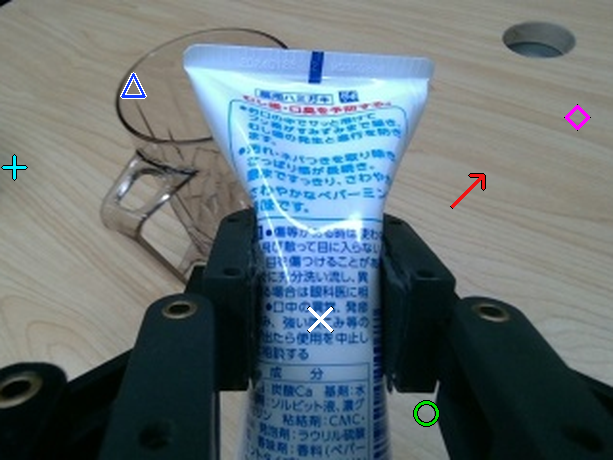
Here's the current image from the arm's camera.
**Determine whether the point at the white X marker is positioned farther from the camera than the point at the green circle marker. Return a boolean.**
false

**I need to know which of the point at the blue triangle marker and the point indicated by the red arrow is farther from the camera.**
the point indicated by the red arrow

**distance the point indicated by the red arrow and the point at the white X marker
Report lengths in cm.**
20.8 cm

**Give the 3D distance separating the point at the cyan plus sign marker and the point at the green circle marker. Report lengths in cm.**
32.5 cm

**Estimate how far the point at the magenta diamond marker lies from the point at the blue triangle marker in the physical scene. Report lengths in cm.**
27.0 cm

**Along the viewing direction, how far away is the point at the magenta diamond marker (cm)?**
27.9 cm

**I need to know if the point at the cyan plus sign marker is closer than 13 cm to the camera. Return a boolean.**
false

